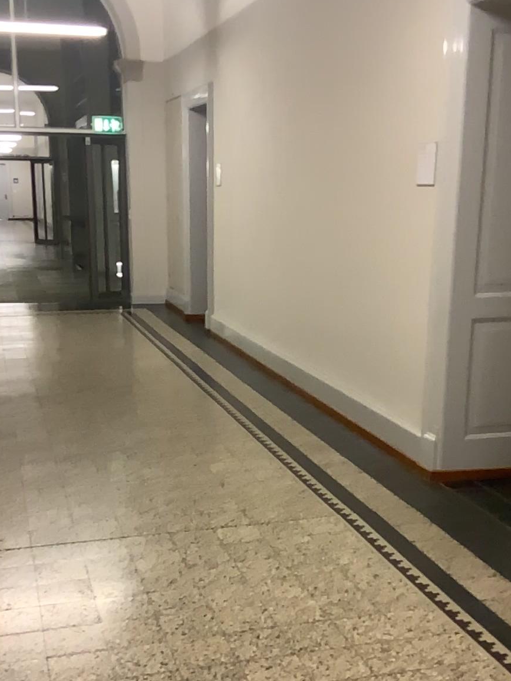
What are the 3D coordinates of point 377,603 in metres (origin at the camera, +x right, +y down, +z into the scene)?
(0.46, 0.98, 3.43)

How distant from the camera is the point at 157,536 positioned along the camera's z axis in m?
4.05

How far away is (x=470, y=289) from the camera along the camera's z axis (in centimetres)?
477

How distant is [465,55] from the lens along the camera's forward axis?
455cm

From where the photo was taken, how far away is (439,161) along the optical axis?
4.72m

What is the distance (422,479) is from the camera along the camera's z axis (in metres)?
4.90

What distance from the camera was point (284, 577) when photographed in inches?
144

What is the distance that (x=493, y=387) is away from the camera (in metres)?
4.91

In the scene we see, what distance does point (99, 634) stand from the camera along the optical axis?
3159mm

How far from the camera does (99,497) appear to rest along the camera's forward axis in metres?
4.55

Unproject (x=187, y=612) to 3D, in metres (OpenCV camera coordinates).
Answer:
(-0.25, 0.99, 3.34)
